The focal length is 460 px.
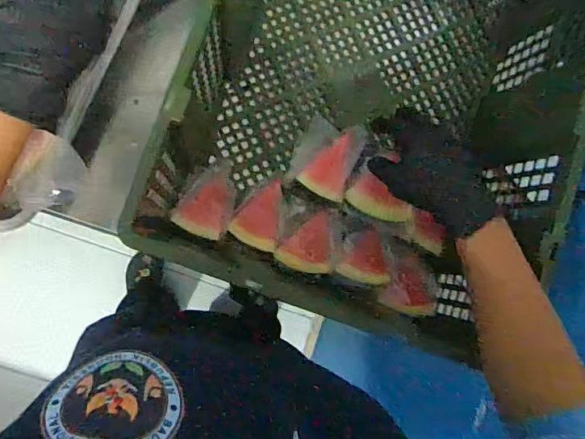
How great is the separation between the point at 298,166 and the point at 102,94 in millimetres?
251

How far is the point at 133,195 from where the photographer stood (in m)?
0.370

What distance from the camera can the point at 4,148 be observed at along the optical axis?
29.4 centimetres

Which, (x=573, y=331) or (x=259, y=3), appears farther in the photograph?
(x=259, y=3)

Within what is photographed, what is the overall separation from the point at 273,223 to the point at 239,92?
16.8 centimetres

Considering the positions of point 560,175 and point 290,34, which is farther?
point 290,34

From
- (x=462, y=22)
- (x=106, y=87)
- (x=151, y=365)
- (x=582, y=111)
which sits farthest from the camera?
(x=462, y=22)

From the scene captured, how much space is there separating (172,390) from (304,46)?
0.468 m

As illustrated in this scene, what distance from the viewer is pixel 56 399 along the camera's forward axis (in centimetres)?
22.9

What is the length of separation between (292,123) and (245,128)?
0.190ft

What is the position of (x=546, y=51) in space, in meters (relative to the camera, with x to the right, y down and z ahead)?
(0.289, -0.192, 0.547)

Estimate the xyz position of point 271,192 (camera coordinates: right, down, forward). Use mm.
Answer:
(-25, -31, 529)

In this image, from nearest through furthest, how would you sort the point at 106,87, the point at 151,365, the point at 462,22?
the point at 151,365 → the point at 106,87 → the point at 462,22

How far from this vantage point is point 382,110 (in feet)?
1.933

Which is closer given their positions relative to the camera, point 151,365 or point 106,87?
point 151,365

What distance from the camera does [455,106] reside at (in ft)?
2.024

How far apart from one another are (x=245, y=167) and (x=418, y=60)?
0.270 m

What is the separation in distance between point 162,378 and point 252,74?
41.2 centimetres

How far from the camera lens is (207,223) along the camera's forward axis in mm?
504

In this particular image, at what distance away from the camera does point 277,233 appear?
530 millimetres

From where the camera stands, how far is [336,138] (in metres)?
0.564

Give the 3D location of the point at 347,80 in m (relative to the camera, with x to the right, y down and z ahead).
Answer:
(0.068, -0.176, 0.587)

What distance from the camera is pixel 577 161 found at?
442mm
